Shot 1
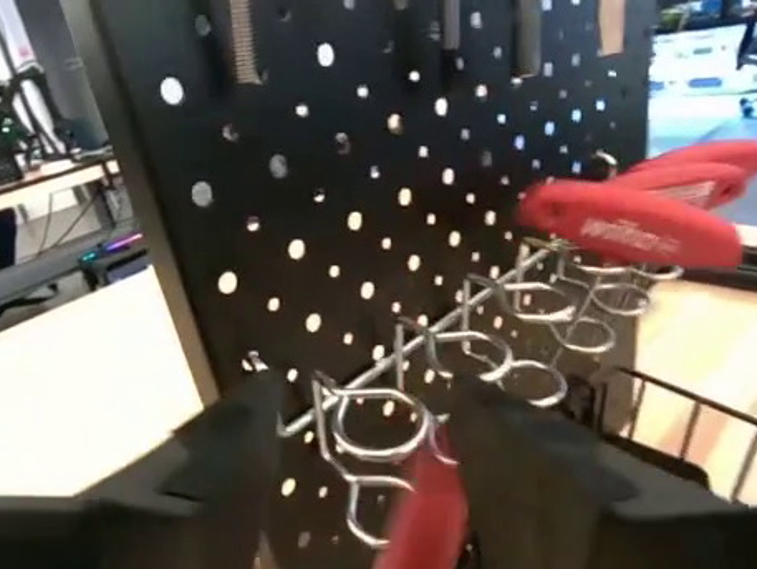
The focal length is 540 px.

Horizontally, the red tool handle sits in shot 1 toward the right.
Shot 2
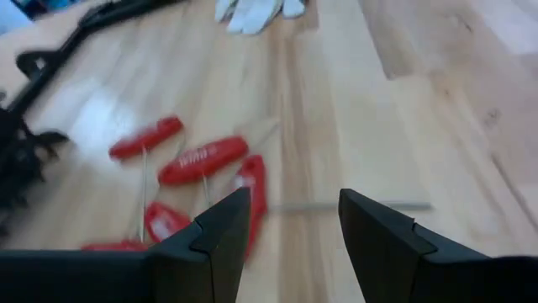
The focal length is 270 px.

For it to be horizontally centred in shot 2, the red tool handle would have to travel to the right.
